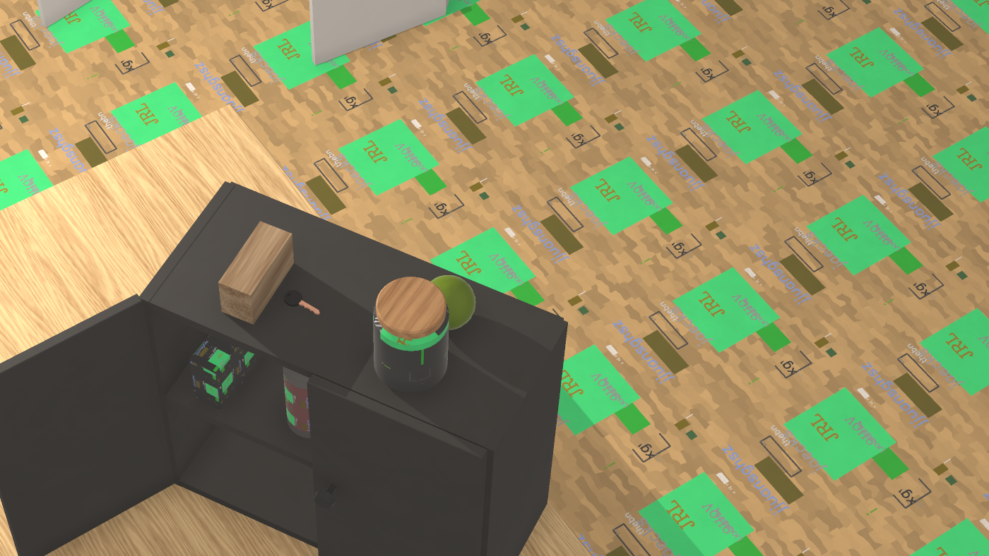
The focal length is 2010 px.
How far does the block at (256, 272) lie from the point of view of this shot?

~242 cm

So which is further, point (387, 192) or the jar at (410, 334)?

Point (387, 192)

I'd like the distance from the camera to the key at (297, 300).

~247 cm

